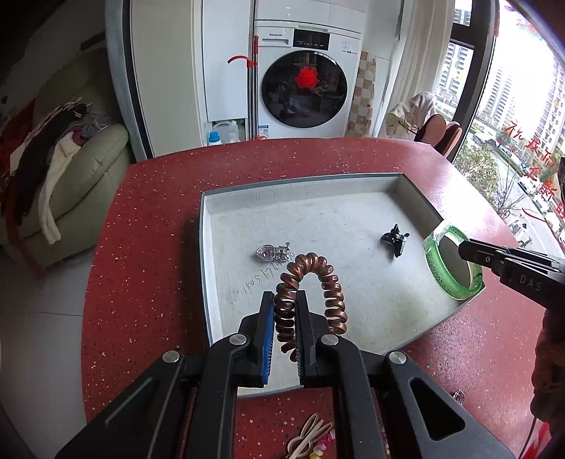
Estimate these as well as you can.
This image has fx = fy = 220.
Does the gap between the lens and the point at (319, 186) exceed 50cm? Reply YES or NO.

NO.

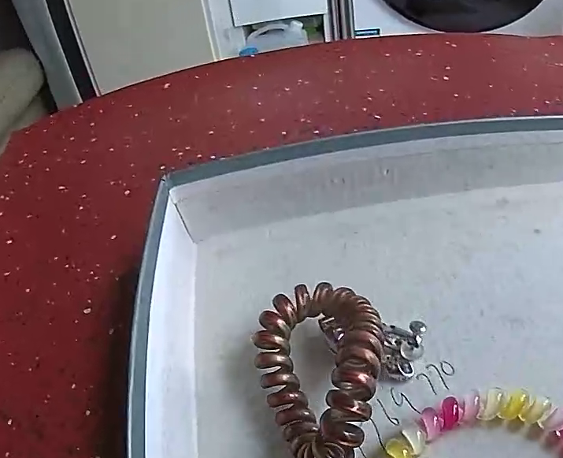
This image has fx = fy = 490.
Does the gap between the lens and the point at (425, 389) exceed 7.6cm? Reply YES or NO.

YES.

